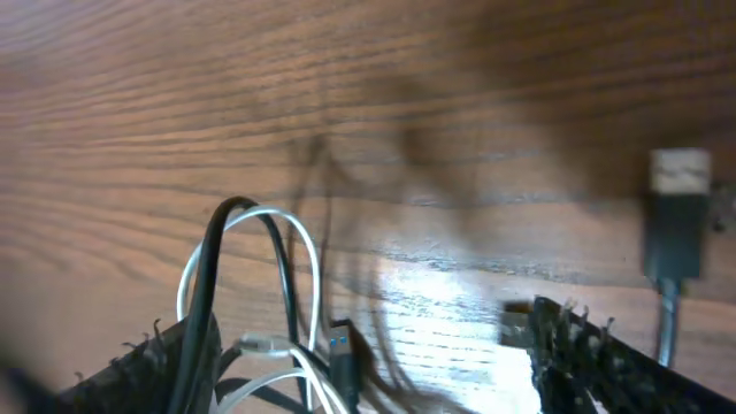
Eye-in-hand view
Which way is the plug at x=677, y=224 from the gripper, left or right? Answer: Right.
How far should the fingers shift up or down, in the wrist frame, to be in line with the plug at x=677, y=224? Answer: Up: 1.7 centimetres.
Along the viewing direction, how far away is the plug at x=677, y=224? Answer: 11.6 centimetres.
